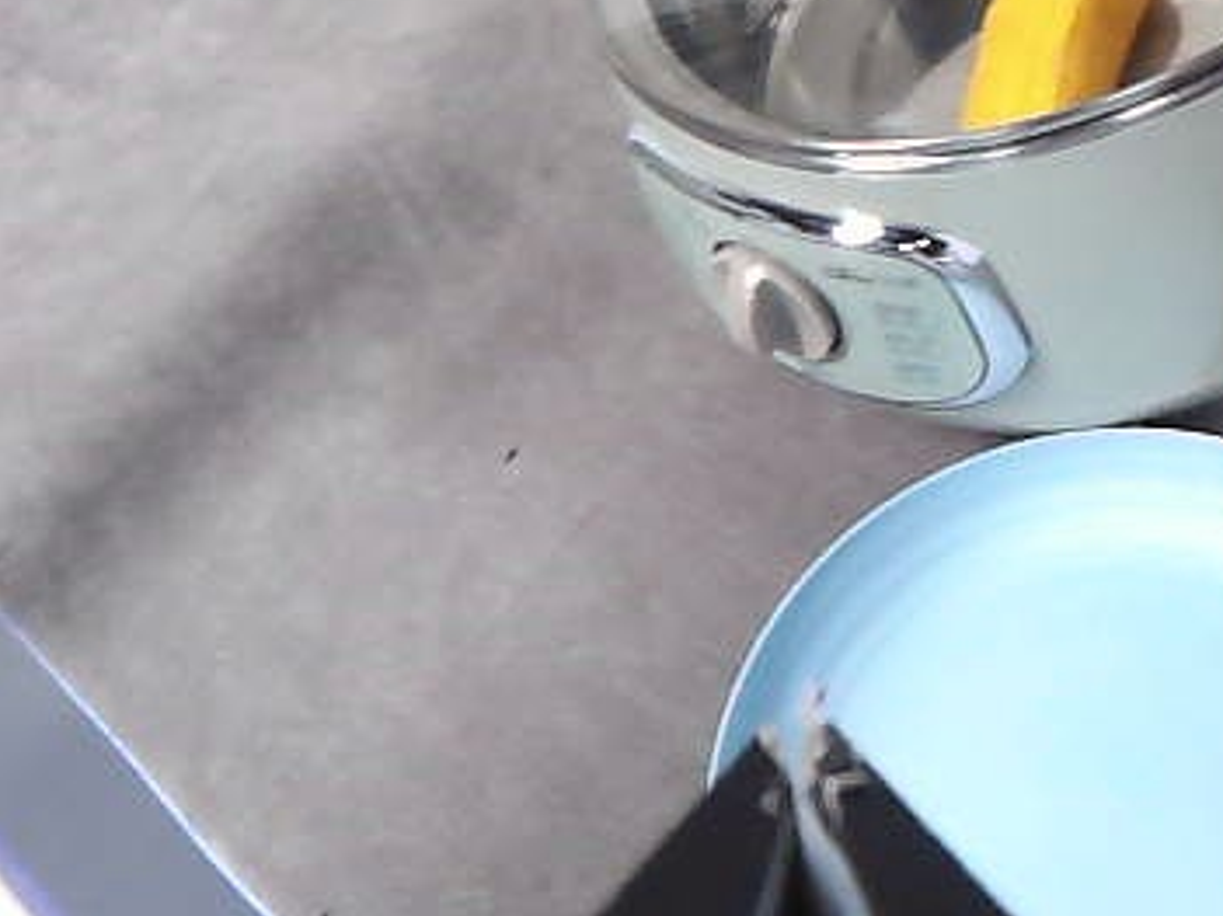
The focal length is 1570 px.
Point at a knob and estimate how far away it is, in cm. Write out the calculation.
Location: (778, 315)
Endpoints: (716, 281), (841, 344)
Apparent size = sqrt((841 - 716)**2 + (344 - 281)**2) = 140 px
Real size ~ 3.6 cm
Depth = focal length * real size / apparent size = 1570 * 3.6 / 140 = 40.4 cm
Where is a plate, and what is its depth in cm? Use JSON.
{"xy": [1179, 691], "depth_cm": 39.7}
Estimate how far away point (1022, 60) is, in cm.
41.6
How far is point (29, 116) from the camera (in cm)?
71.6
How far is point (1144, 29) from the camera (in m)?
0.46
